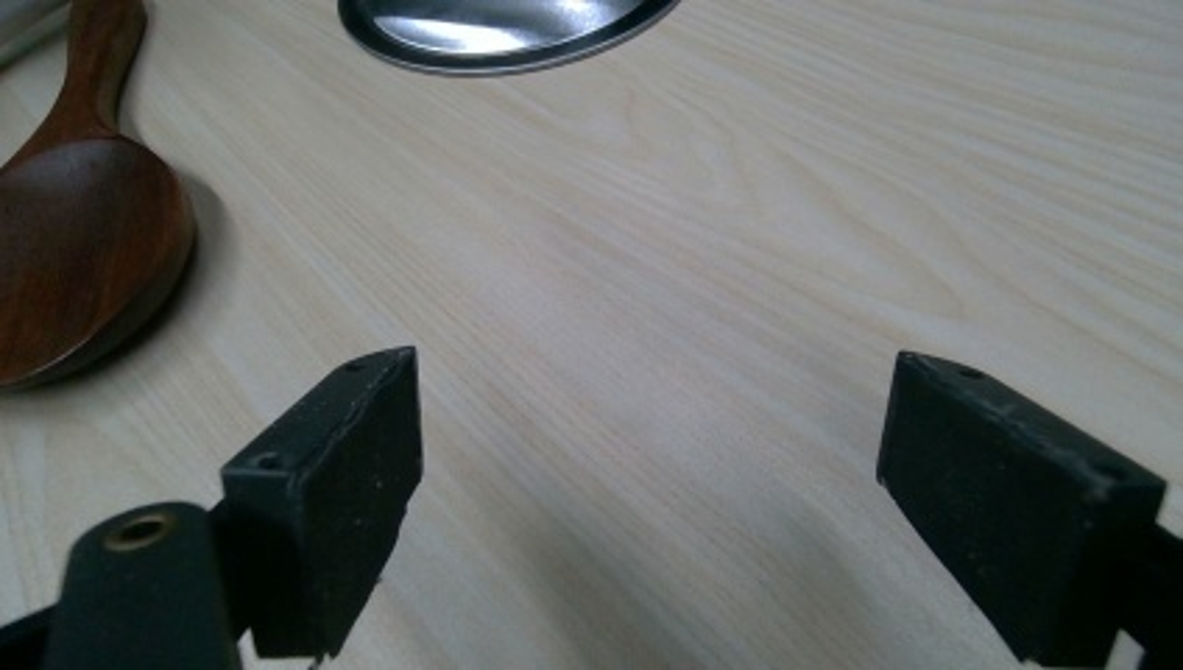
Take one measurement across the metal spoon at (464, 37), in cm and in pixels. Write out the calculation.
Actual size: about 10.4 cm
Endpoints: (355, 37), (626, 37)
Apparent size = 626 - 355 = 271 px
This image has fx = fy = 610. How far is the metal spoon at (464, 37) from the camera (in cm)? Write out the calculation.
Distance from the camera = focal length * actual size / apparent size = 610 * 10.4 / 271 = 23.4 cm
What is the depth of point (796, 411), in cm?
13.4
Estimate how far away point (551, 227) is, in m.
0.171
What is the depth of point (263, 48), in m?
0.237
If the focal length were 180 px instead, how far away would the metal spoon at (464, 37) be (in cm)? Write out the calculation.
Distance from the camera = focal length * actual size / apparent size = 180 * 10.4 / 271 = 6.9 cm
